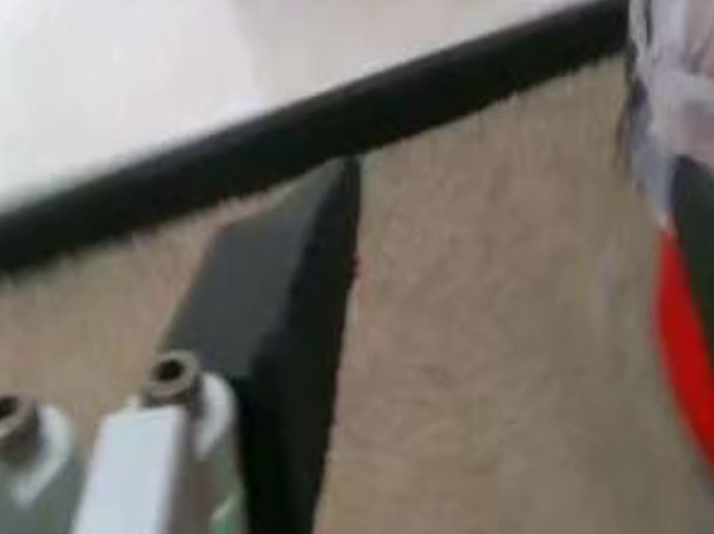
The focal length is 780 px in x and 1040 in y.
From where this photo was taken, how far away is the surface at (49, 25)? 0.480 metres
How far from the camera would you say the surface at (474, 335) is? 0.519 metres
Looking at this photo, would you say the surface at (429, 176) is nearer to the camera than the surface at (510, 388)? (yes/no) no
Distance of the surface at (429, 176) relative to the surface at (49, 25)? 0.265 metres
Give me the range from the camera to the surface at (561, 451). 0.472 metres
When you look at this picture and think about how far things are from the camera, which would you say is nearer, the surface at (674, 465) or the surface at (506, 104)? the surface at (674, 465)
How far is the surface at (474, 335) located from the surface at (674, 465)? 0.140 metres
